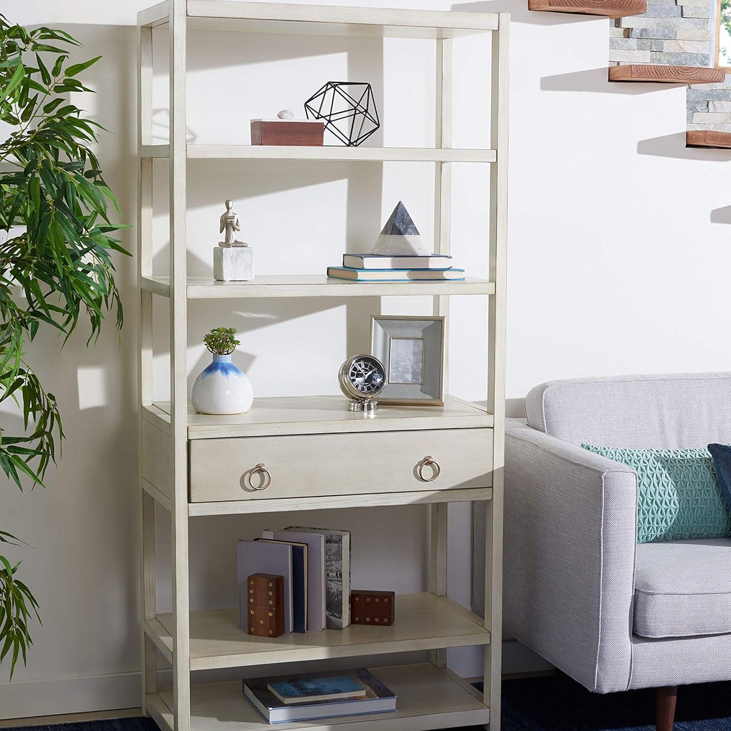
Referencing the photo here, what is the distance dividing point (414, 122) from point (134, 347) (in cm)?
96

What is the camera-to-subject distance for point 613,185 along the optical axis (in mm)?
3304

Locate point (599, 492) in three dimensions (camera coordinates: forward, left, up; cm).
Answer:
(256, -53, -29)

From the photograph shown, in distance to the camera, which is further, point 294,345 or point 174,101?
point 294,345

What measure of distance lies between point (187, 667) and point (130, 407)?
70 cm

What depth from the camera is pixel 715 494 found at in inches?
115

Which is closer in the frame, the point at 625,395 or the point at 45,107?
the point at 45,107

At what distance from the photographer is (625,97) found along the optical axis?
329 centimetres

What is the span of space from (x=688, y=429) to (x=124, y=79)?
5.87 feet

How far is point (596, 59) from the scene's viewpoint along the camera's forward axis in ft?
10.7

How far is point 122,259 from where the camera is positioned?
289 centimetres

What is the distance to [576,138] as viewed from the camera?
10.6 ft

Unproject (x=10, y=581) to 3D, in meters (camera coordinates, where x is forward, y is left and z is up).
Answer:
(2.48, 0.78, -0.48)

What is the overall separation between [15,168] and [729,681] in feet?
7.39

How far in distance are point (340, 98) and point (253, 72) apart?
9.3 inches

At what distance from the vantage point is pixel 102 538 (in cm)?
293

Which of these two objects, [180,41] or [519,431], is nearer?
[180,41]

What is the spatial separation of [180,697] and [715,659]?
125 centimetres

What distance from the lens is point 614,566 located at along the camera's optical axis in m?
2.56

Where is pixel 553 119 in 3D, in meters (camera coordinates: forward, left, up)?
(3.21, -0.53, 0.69)

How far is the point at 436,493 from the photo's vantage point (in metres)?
2.73
